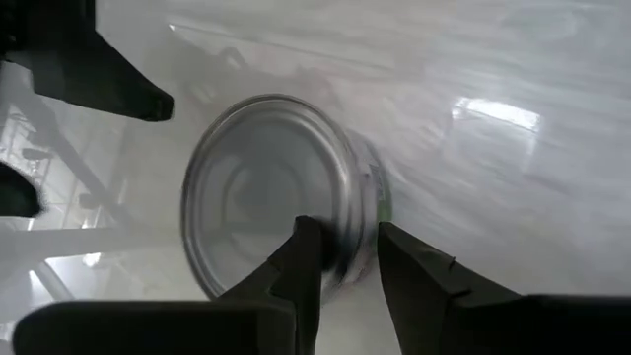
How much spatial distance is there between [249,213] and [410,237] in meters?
0.06

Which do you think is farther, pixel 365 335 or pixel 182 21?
pixel 182 21

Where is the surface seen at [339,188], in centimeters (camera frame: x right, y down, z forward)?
(0.6, 0.3, 10.4)

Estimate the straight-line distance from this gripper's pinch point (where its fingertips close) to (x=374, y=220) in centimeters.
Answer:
1.0

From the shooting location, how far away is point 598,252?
0.10 m

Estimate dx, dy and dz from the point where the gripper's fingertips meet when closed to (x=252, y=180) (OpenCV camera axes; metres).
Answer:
(-0.036, -0.018, 0.011)

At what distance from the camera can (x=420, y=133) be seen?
12.5 cm

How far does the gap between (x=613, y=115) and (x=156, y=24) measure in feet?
0.82

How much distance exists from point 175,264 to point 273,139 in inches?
4.65

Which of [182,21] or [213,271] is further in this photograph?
[182,21]

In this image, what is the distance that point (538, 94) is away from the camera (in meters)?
0.11

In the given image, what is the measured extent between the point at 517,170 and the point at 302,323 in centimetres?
9.0

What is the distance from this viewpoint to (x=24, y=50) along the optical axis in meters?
0.13

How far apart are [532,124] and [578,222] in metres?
0.03

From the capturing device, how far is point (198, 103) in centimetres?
18.7

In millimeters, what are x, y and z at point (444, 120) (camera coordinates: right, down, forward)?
(47, -22, 122)

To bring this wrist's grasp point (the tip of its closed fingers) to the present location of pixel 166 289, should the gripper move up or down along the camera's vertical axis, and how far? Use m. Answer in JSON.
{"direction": "down", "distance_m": 0.047}

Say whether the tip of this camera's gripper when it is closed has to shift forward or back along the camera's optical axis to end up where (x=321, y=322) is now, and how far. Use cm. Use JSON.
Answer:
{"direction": "forward", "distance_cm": 3.0}

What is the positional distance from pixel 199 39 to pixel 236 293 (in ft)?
0.59

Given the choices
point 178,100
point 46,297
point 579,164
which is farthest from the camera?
point 46,297

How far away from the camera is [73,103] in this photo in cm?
13.4

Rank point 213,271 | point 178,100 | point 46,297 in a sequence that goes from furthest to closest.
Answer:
point 46,297 → point 178,100 → point 213,271

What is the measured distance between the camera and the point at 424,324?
69 millimetres

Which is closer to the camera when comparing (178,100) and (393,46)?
(393,46)

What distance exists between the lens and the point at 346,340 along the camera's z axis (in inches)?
5.24

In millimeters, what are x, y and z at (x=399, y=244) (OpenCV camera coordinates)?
(21, 17, 85)

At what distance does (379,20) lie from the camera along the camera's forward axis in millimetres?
137
